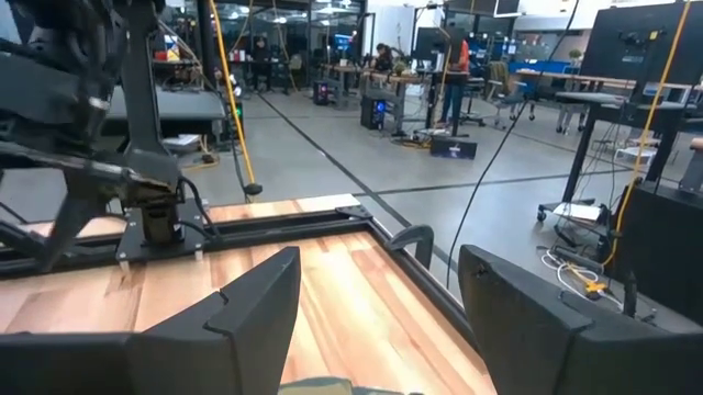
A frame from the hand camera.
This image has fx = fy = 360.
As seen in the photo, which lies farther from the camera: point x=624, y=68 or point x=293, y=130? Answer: That's point x=293, y=130.
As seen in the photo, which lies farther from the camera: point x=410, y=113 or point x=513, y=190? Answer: That's point x=410, y=113.
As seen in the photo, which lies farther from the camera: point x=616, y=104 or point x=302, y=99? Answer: That's point x=302, y=99.
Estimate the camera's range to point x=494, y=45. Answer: Somewhere near 5.70 m.
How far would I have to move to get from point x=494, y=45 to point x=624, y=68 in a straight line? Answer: 3.98 m
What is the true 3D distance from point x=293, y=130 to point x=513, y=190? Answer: 3.01 m
